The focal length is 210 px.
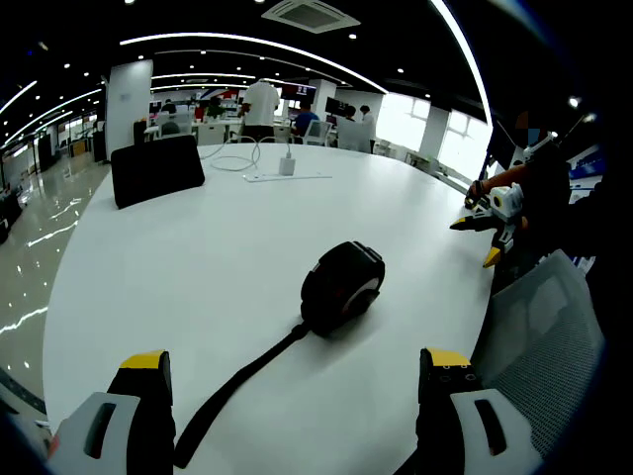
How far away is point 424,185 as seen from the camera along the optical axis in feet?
3.365

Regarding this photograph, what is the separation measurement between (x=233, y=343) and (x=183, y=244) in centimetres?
17.8

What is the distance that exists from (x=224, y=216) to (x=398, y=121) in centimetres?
637.2

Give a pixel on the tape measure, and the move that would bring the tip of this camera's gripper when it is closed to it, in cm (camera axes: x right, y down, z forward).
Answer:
(340,285), offset (2.6, -3.0, 5.4)

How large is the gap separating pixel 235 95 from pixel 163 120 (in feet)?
12.969

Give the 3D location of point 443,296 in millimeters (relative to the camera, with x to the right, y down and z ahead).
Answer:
(228, 75, 285)

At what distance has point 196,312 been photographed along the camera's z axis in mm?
198

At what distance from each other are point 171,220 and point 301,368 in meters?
0.324

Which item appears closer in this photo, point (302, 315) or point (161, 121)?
point (302, 315)

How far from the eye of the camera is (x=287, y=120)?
11.171 feet

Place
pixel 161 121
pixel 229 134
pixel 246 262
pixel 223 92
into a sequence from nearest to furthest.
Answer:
pixel 246 262, pixel 161 121, pixel 229 134, pixel 223 92

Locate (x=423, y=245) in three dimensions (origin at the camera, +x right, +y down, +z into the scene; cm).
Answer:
(26.2, -1.1, 41.1)

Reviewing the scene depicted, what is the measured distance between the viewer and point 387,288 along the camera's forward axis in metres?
0.282

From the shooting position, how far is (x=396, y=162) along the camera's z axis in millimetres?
1541

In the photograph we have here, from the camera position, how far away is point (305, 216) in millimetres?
409

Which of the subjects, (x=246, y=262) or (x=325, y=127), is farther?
(x=325, y=127)

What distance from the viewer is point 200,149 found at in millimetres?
783

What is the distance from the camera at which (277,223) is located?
371 millimetres
